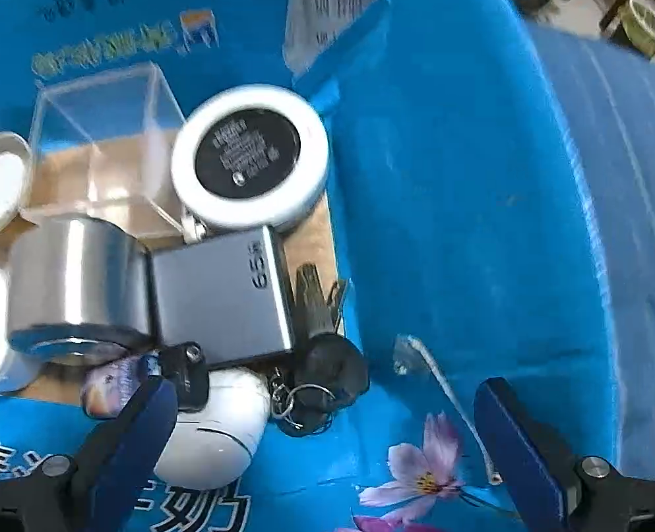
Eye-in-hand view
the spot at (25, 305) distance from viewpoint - 13.2cm
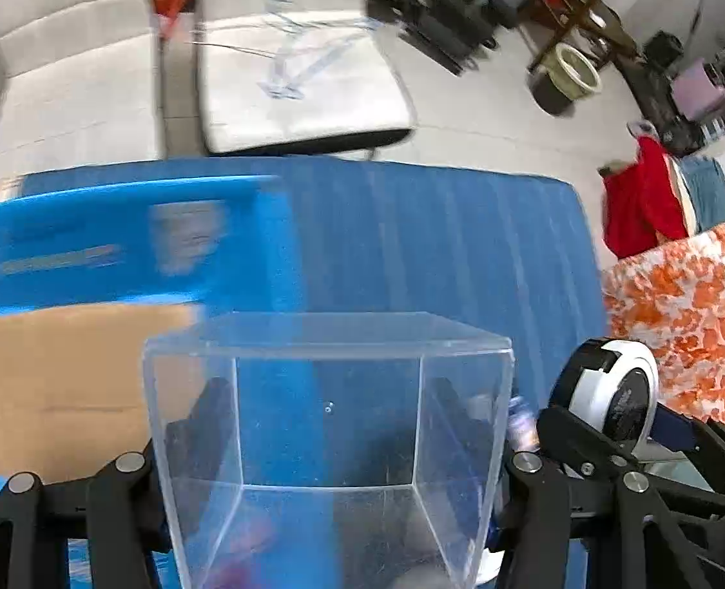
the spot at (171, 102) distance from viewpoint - 97.5cm
